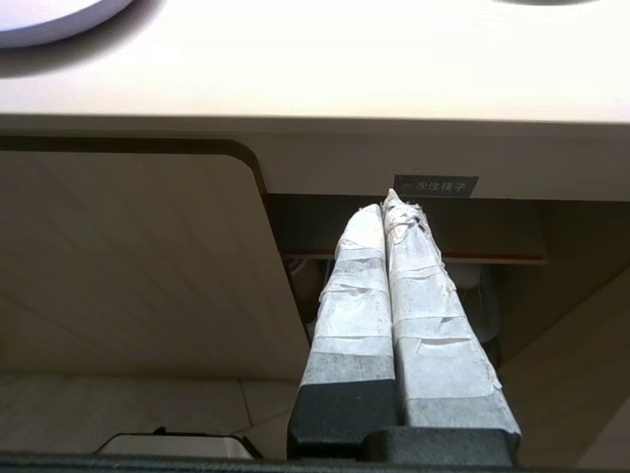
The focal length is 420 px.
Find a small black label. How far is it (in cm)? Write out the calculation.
Position in the image: (436, 186)
Endpoints: (392, 186), (474, 187)
Apparent size = √((474 − 392)² + (187 − 186)²) = 82 px
Real size ≈ 7.0 cm
Distance = focal length × real size ÷ apparent size = 420 × 7.0 ÷ 82 = 35.9 cm
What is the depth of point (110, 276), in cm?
52.4
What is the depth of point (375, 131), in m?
0.28
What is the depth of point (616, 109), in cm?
27.4
